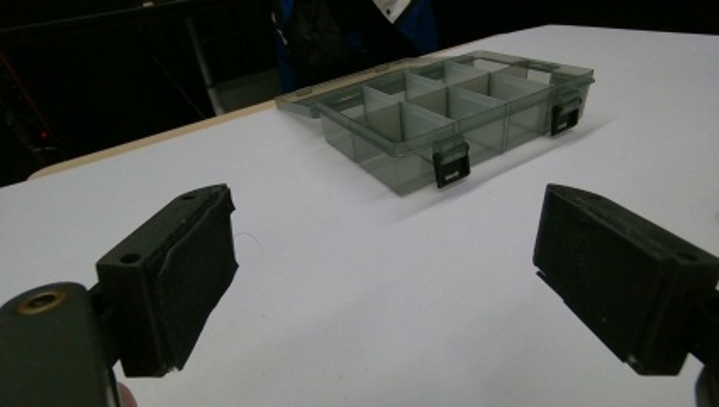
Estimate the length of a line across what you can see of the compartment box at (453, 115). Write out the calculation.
True size: about 21.5 cm
Edge pixels: (335, 145), (591, 81)
Size in pixels = sqrt((591 - 335)^2 + (145 - 81)^2) = 264 px
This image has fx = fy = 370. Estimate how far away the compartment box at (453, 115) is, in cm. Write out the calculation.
Depth = focal length * true size / size in pixels = 370 * 21.5 / 264 = 30.1 cm
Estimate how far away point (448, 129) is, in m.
0.244
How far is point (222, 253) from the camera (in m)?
0.090
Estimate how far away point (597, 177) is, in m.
0.246
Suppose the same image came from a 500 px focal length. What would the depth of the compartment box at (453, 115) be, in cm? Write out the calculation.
Depth = focal length * true size / size in pixels = 500 * 21.5 / 264 = 40.7 cm
